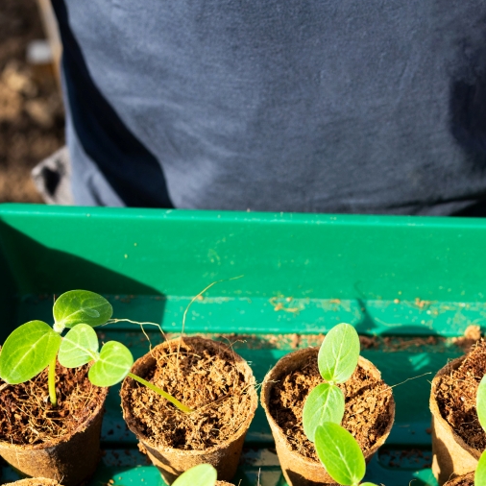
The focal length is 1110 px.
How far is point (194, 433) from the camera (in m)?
0.511
